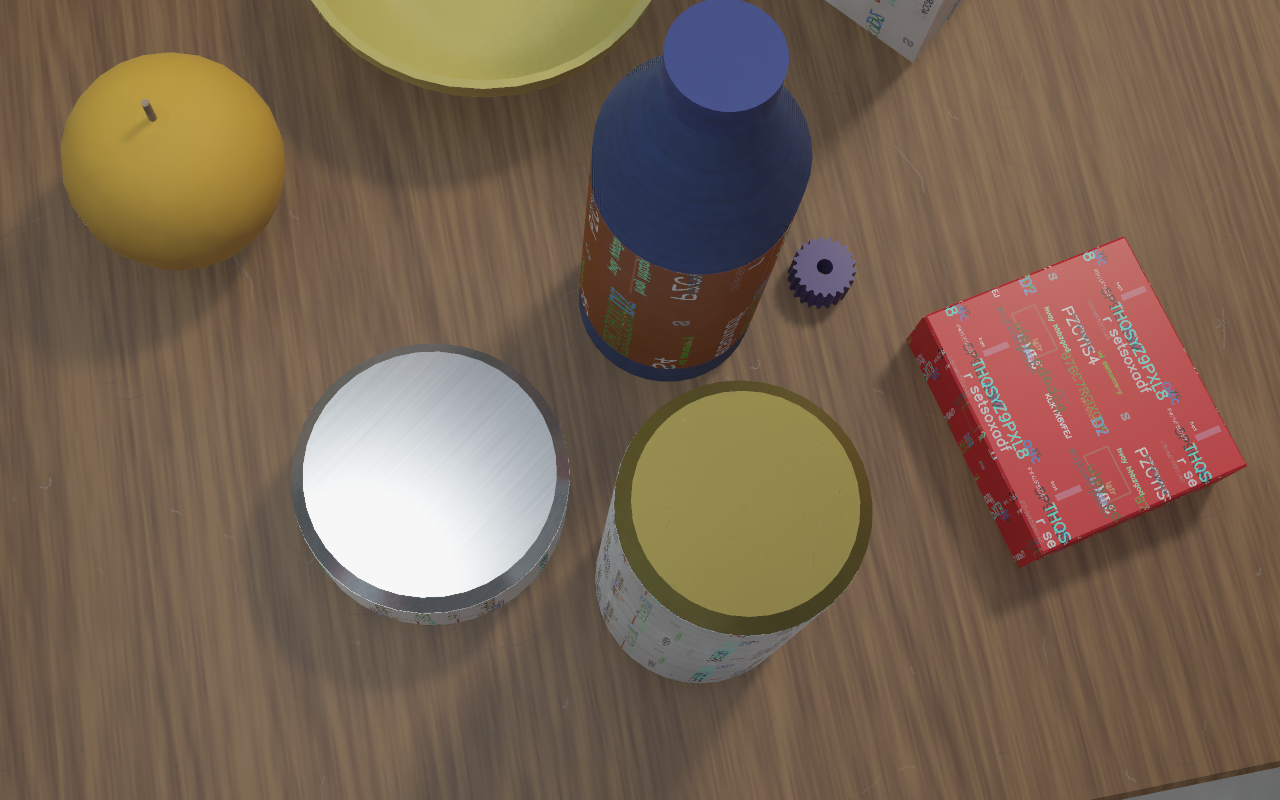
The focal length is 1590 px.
Question: The can at 431,483 — how wide is it in reality? Reply in plain English.
Answer: The can at 431,483 is roughly 84 millimeters across.

Question: The gear — how wide is it in reality? Reply in plain English.
Answer: The gear is roughly 21 millimeters across.

Question: The box at 1073,400 — how wide is it in reality? Reply in plain English.
Answer: The box at 1073,400 is roughly 80 millimeters across.

Question: dist the gear at 825,263 to the bottle at 691,193? Reply in plain English.
Answer: The gear at 825,263 and the bottle at 691,193 are 145 millimeters apart.

Question: Please tell me the depth of the bottle as seen from the camera. Reply in plain English.
Answer: As far as I can tell, the bottle is 404 millimeters from the camera.

